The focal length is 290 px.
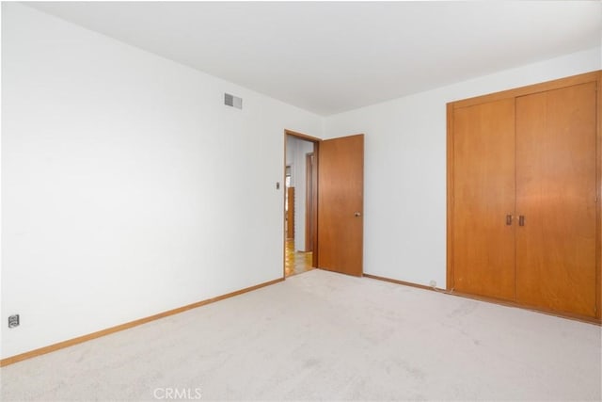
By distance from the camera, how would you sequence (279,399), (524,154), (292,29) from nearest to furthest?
1. (279,399)
2. (292,29)
3. (524,154)

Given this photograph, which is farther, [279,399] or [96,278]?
[96,278]

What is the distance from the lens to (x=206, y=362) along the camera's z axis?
6.65ft

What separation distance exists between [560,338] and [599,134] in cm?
189

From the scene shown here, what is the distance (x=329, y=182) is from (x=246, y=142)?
1.61m

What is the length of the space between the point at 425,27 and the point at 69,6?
2.72 metres

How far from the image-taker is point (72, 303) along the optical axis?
2.31 metres

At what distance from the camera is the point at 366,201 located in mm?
4391

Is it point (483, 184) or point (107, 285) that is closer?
point (107, 285)

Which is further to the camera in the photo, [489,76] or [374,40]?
[489,76]

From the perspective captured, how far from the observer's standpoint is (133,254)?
2.65 m

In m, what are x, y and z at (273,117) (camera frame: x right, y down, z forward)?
(-0.39, -1.17, 4.02)

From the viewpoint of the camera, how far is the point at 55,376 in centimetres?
188

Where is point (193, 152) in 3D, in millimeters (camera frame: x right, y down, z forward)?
(-1161, -517, 3107)

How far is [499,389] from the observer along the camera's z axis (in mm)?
1749

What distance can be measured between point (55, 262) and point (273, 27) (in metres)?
2.53

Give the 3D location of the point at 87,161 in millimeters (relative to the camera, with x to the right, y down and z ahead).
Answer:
(-1763, -326, 2375)

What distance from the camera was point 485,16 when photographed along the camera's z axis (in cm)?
223

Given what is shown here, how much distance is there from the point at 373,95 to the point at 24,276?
402 centimetres

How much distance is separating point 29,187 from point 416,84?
3918mm

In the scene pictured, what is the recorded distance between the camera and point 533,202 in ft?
9.88

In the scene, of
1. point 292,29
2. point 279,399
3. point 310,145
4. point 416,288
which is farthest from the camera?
point 310,145

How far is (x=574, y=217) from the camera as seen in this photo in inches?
110
